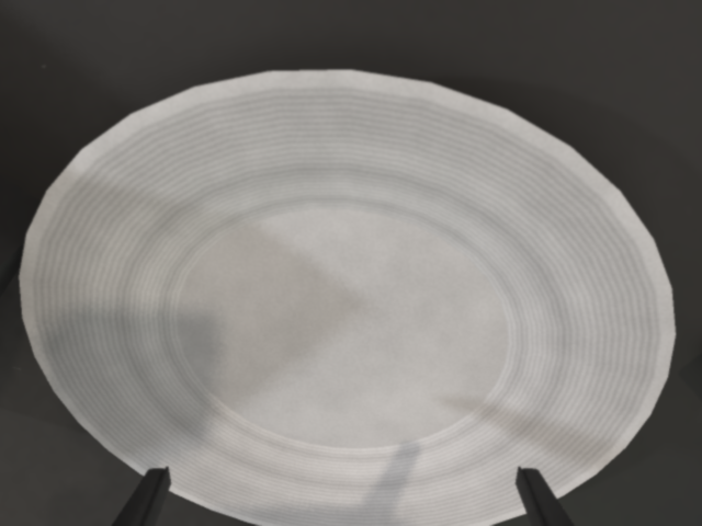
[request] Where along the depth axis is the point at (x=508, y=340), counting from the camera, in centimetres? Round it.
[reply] ~16 centimetres
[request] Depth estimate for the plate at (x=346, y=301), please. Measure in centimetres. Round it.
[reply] ~15 centimetres
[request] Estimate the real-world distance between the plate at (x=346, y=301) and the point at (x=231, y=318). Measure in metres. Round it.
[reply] ~0.04 metres
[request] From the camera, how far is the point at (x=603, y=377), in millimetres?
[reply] ~149 millimetres
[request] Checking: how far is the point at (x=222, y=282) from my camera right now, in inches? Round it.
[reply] ~6 inches
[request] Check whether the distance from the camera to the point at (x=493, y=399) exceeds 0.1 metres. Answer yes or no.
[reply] yes
